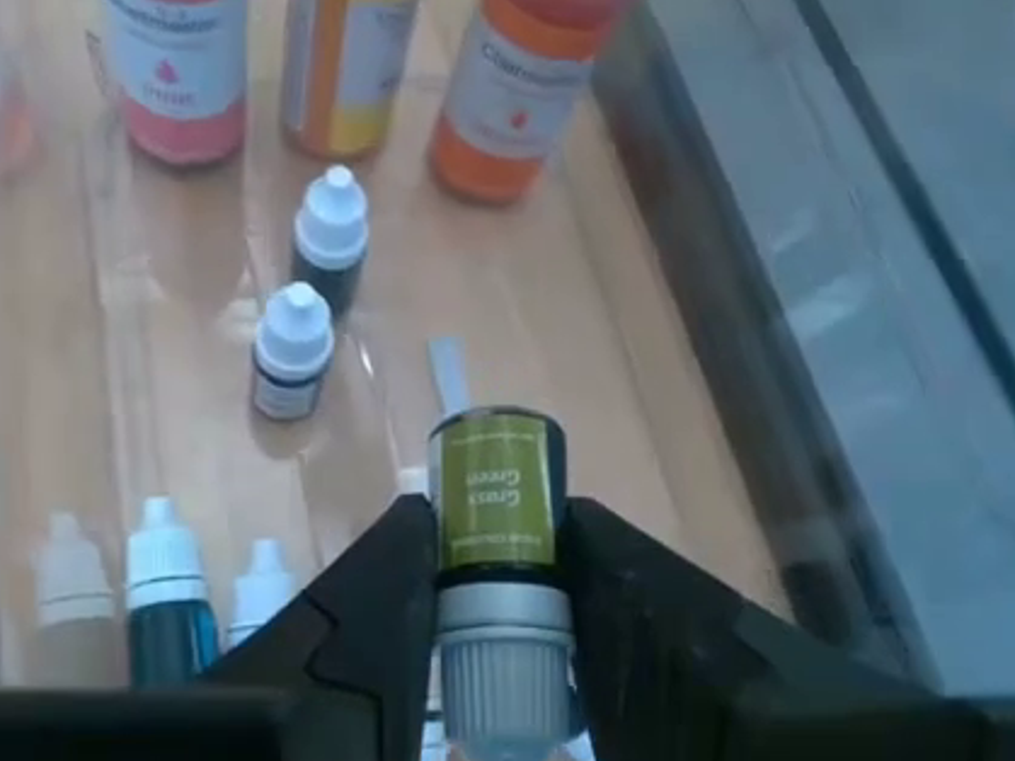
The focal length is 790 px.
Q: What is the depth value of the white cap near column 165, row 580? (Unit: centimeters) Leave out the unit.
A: 15.8
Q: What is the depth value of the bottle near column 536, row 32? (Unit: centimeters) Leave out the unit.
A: 18.4
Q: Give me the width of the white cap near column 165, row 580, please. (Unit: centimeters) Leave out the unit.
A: 1.4
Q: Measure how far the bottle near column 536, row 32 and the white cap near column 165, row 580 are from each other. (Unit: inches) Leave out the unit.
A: 5.9
